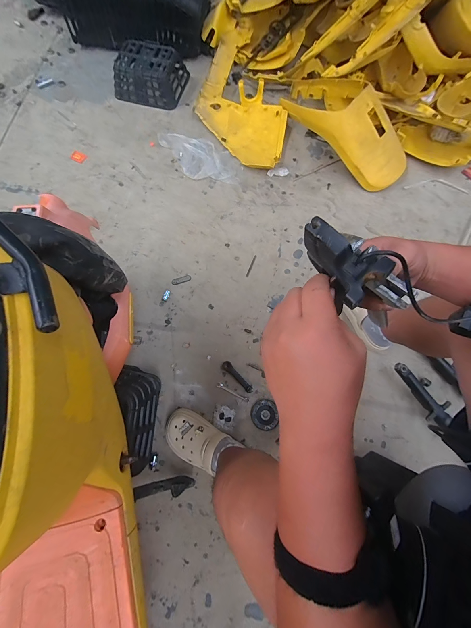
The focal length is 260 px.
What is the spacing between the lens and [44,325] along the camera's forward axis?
0.244 metres

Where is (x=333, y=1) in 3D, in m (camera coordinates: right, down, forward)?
(0.426, -1.367, 1.102)

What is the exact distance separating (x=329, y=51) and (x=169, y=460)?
1.944 m

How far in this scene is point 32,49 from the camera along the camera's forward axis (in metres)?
1.307

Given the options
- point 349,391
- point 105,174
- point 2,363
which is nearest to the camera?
point 349,391

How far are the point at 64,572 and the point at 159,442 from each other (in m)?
0.332

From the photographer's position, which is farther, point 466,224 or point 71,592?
point 466,224

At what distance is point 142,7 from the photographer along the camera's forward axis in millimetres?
1129

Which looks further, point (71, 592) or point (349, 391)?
point (71, 592)

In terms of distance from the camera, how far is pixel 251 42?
1247 millimetres

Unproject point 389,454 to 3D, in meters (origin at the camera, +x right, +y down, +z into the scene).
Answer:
(0.448, 0.413, 0.753)

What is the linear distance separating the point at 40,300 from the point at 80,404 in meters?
0.174

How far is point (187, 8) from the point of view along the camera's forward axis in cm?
109.6

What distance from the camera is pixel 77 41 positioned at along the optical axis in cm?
130.8

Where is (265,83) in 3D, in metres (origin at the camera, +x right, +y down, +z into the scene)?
(0.132, -1.048, 1.146)

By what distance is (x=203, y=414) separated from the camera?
2.630 ft

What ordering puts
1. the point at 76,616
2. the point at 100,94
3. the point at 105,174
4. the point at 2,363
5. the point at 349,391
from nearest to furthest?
the point at 349,391 → the point at 2,363 → the point at 76,616 → the point at 105,174 → the point at 100,94

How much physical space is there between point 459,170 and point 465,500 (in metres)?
1.262

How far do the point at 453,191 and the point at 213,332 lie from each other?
3.751 feet

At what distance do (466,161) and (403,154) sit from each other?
26.3 centimetres

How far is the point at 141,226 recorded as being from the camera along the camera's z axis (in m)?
0.989

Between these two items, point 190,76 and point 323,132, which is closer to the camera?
point 323,132

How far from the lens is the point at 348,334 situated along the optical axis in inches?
8.36
